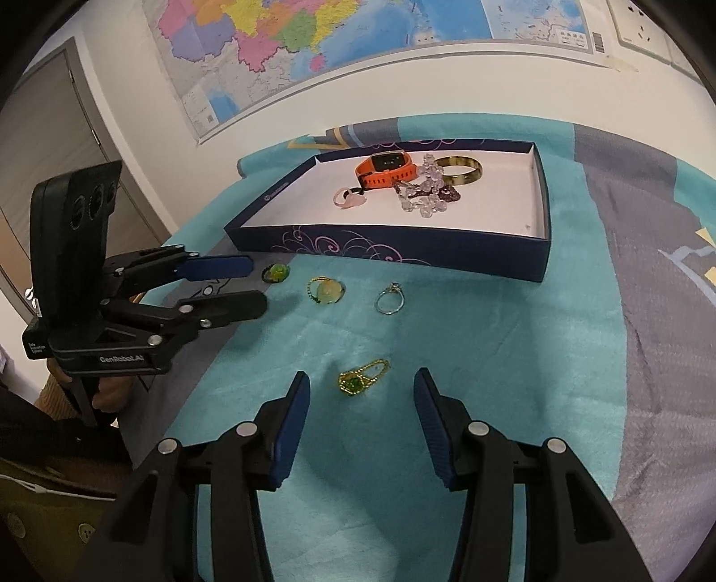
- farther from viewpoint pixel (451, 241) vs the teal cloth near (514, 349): Pixel (451, 241).
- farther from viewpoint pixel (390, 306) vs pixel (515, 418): Pixel (390, 306).
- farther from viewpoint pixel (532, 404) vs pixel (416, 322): Pixel (416, 322).
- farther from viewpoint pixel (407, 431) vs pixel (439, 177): Pixel (439, 177).
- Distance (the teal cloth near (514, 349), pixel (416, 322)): 5.7 centimetres.
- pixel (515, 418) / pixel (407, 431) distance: 4.9 centimetres.
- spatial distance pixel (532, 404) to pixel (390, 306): 9.8 centimetres.
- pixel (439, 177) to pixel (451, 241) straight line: 11.0 centimetres.
